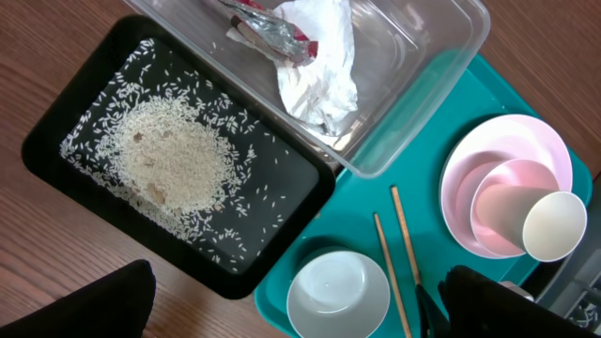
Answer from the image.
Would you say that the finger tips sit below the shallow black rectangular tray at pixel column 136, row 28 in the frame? yes
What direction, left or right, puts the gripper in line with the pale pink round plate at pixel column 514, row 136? right
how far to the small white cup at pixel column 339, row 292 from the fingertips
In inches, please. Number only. 12.7
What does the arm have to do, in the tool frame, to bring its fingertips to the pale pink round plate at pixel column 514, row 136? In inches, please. right by 10.7; down by 2.4; forward by 11.7
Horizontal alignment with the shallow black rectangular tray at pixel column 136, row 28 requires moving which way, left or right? left
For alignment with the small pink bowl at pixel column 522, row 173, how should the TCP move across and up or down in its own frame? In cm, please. right by 26.6; down by 9.1
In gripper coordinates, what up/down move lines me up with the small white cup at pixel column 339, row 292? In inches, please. down by 9.4
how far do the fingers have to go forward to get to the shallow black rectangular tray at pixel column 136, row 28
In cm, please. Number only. 27.7
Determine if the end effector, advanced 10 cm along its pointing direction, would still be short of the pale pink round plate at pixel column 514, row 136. yes
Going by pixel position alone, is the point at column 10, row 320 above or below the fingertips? below
